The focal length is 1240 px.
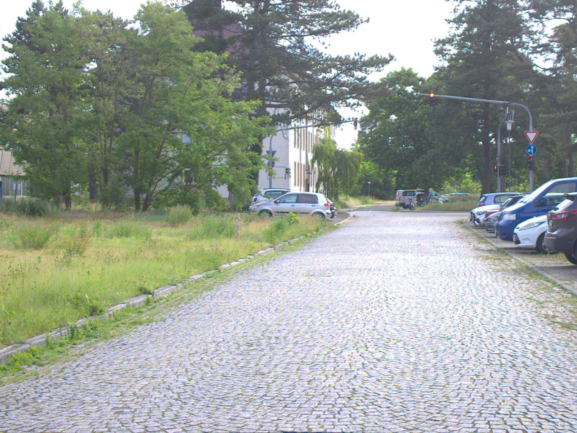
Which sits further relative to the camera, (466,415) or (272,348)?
(272,348)

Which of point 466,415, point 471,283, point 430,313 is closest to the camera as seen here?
point 466,415

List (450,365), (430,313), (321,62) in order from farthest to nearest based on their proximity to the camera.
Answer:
(321,62) → (430,313) → (450,365)

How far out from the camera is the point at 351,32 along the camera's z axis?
77769 mm

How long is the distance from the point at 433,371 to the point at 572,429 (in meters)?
2.34

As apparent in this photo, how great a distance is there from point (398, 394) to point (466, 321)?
5049 millimetres

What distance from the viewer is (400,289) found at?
60.3ft

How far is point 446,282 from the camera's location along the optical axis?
2001 cm

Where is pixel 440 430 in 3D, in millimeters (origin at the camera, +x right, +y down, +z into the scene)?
(950, 1330, 7755)

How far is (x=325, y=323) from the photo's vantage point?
1406cm

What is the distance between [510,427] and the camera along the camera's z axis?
771cm

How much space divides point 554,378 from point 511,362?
0.84 m

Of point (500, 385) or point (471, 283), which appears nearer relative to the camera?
point (500, 385)

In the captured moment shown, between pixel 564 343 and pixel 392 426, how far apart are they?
182 inches

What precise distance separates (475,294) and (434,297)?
990 mm

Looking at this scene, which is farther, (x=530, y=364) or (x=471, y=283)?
(x=471, y=283)

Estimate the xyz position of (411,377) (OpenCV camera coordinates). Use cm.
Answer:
(97, 126, 970)

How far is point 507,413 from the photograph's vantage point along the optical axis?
26.7ft

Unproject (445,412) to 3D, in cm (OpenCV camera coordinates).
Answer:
(105, 130, 824)

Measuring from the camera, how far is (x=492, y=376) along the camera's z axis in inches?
390

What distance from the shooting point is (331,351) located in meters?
11.4

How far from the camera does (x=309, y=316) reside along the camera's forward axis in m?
14.9

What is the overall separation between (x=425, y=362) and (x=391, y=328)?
245 cm
